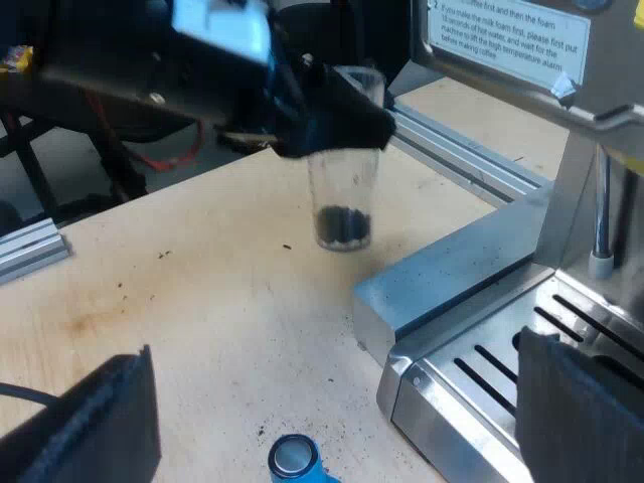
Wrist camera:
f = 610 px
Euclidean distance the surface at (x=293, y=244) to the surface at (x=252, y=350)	5 inches
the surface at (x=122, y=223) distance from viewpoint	23 inches
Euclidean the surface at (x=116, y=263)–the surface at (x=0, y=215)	5 inches
